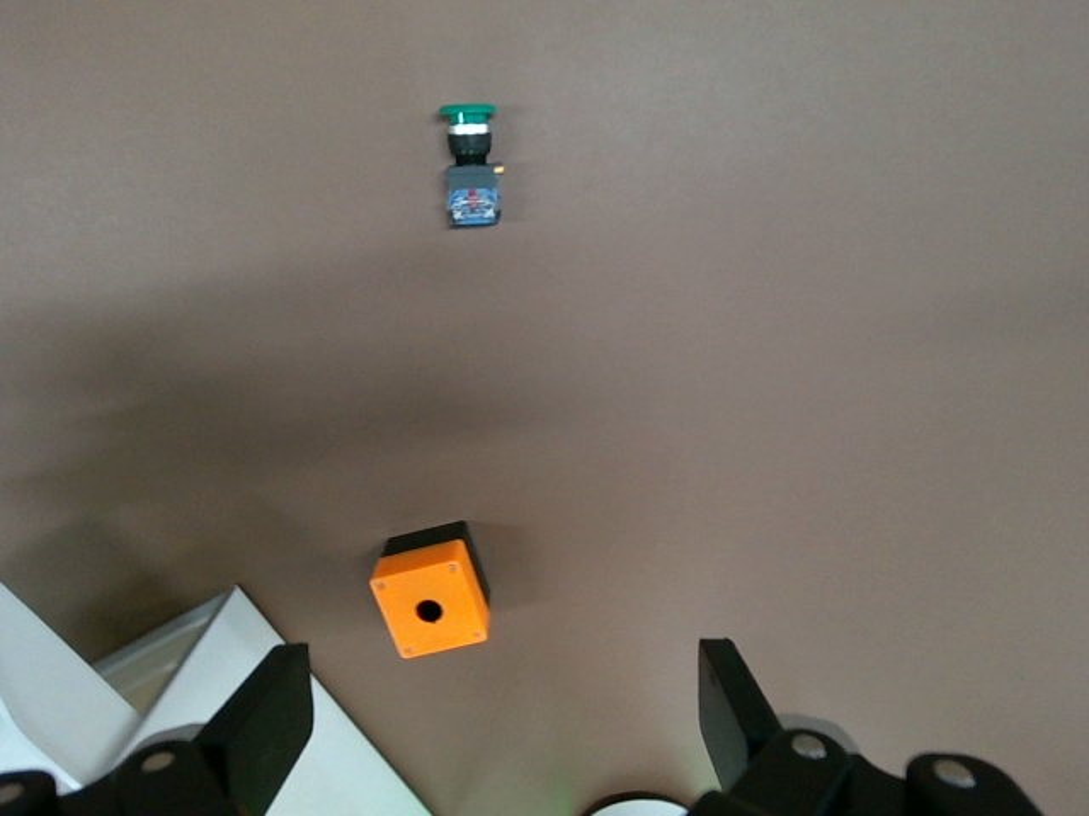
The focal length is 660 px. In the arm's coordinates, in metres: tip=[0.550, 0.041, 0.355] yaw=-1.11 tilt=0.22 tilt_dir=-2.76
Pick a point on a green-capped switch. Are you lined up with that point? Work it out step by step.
Green-capped switch: at (468, 162)
Going straight down, the gripper lands at: (536, 334)
Offset right in the picture ≈ -0.043 m
Offset up in the picture ≈ 0.125 m
Picture right, in the arm's axes = (cos(yaw), sin(yaw)) = (cos(-1.11), sin(-1.11)) = (0.445, -0.896)
Picture up, in the arm's axes = (-sin(yaw), cos(yaw)) = (0.896, 0.445)
Move = offset right × picture right + offset up × picture up = -0.043 × (0.445, -0.896) + 0.125 × (0.896, 0.445) = (0.093, 0.094) m
Target = tip + move = (0.550, 0.041) + (0.093, 0.094) = (0.643, 0.135) m
Distance to move = √(0.093² + 0.094²) = 0.132 m
Lined up (within 0.02 m)? 0.132 ≥ 0.02, so no
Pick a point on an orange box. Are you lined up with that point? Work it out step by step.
Orange box: at (429, 589)
Going straight down, the gripper lands at: (536, 334)
Offset right in the picture ≈ -0.084 m
Offset up in the picture ≈ -0.185 m
Picture right, in the arm's axes = (cos(yaw), sin(yaw)) = (cos(-1.11), sin(-1.11)) = (0.445, -0.896)
Picture up, in the arm's axes = (-sin(yaw), cos(yaw)) = (0.896, 0.445)
Move = offset right × picture right + offset up × picture up = -0.084 × (0.445, -0.896) + (-0.185) × (0.896, 0.445) = (-0.203, -0.007) m
Target = tip + move = (0.550, 0.041) + (-0.203, -0.007) = (0.347, 0.034) m
Distance to move = √((-0.203)² + (-0.007)²) = 0.203 m
Lined up (within 0.02 m)? 0.203 ≥ 0.02, so no
